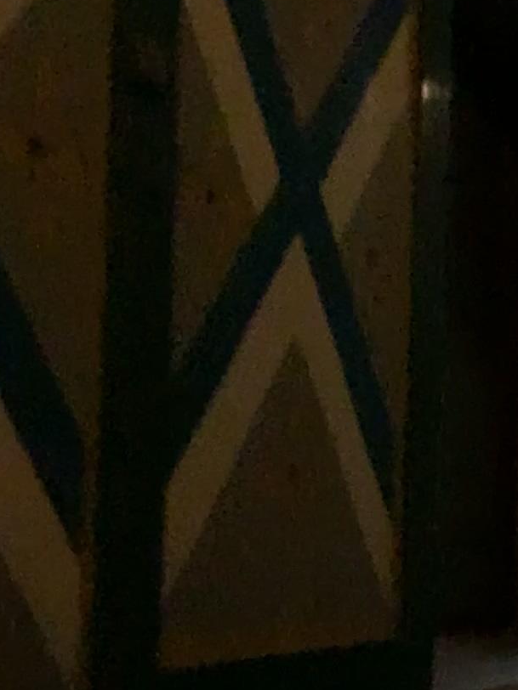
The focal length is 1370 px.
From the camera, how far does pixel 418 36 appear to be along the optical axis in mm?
2513

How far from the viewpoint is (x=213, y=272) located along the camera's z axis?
1.94 m

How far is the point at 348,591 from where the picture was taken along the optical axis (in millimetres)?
2224

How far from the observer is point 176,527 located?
6.03 ft

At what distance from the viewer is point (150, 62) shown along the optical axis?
5.85ft

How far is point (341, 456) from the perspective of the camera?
222 centimetres
